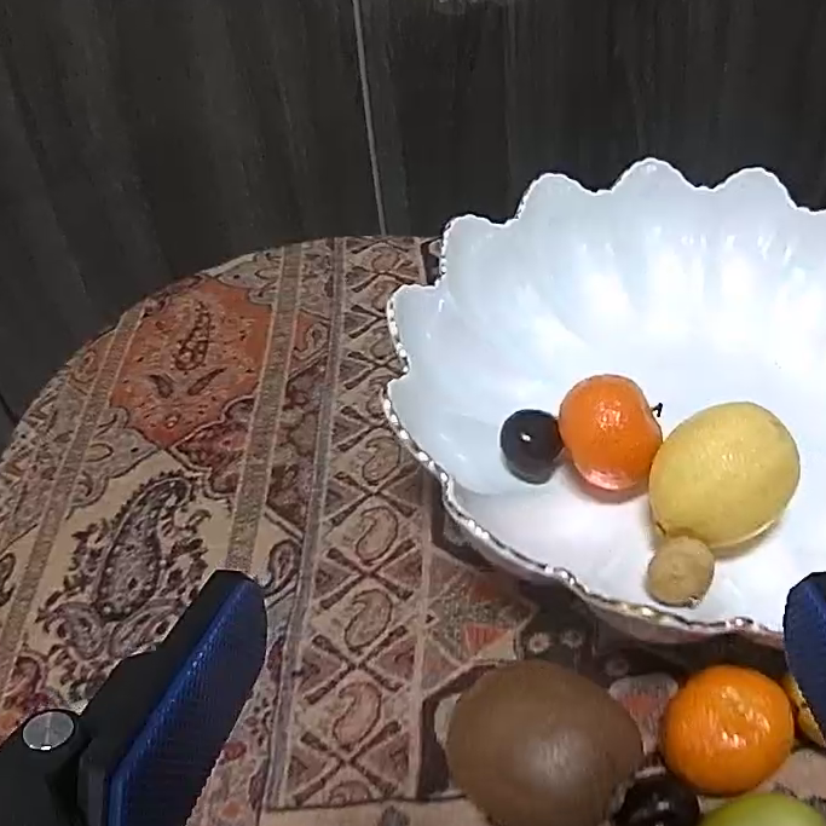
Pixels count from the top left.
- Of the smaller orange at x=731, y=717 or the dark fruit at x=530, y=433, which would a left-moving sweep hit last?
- the dark fruit
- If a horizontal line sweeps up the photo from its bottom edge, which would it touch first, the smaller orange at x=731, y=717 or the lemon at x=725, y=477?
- the smaller orange
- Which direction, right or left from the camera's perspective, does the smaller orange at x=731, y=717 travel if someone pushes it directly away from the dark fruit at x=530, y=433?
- right
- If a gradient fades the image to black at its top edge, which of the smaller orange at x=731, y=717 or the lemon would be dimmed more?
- the lemon
